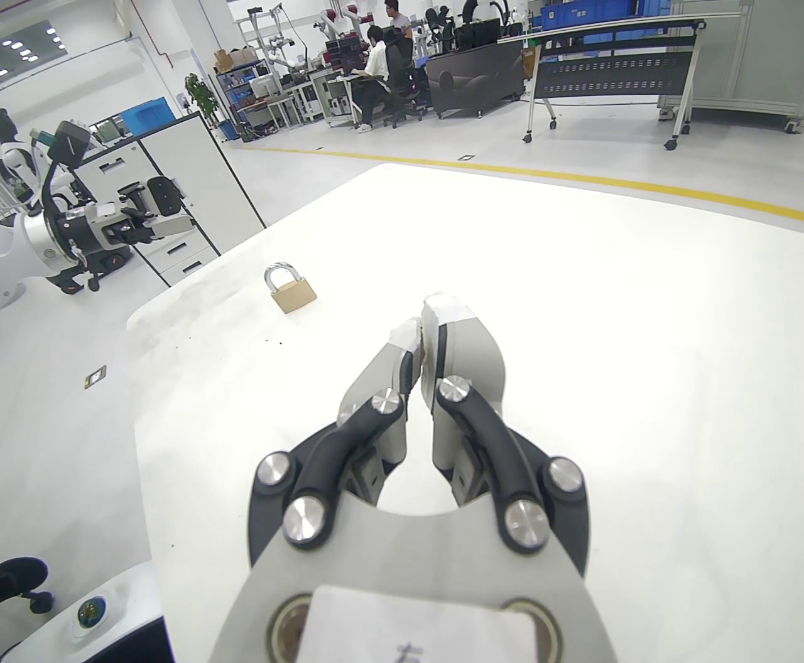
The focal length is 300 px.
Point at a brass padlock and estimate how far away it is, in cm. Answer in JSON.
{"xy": [297, 293], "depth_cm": 37.6}
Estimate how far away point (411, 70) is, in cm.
445.2
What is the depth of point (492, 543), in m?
0.052
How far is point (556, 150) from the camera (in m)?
2.470
